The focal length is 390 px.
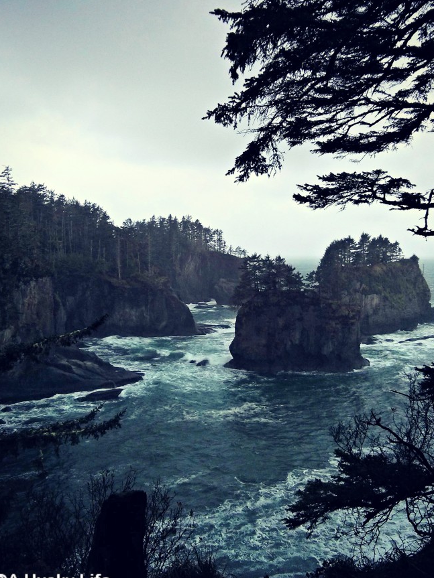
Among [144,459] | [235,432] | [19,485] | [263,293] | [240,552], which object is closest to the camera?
[240,552]

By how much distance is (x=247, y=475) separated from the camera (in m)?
26.4

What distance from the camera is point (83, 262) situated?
7383cm

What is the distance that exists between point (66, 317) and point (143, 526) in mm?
63723

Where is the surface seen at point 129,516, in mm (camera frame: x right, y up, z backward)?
(-2114, -5529, -9480)

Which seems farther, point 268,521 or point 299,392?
point 299,392

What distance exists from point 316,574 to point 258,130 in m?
13.1

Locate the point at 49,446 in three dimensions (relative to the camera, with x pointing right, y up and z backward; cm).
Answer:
(-1258, -1188, -2938)

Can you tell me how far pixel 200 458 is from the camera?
28.7 metres

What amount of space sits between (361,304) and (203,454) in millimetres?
51426

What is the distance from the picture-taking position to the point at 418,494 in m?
5.96

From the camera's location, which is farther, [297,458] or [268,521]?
[297,458]

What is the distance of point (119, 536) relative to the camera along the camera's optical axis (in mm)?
9362

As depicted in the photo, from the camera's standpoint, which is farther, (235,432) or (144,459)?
(235,432)

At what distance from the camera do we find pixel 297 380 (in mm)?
48075

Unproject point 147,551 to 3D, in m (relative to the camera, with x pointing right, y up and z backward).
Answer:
(-2.73, -10.38, -15.45)

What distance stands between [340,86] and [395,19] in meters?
1.08

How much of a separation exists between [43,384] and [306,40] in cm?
4362

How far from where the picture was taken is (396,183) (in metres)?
5.64

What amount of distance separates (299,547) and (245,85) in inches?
866

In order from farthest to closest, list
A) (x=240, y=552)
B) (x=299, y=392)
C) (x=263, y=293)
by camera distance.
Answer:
(x=263, y=293), (x=299, y=392), (x=240, y=552)

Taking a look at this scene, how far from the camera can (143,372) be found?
49295 mm

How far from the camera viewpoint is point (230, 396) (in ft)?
139
